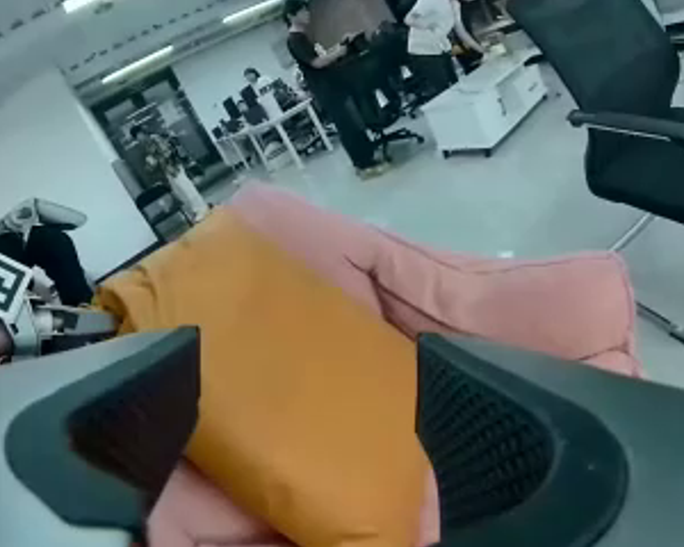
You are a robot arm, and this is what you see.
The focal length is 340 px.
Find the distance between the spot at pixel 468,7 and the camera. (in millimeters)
3275 mm
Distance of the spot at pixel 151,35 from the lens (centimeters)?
367.1 cm
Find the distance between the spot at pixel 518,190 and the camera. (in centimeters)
178.3 cm
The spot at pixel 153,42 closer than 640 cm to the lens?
Yes
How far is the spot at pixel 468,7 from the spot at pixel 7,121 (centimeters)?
599.1 cm
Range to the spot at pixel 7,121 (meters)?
2.840 m
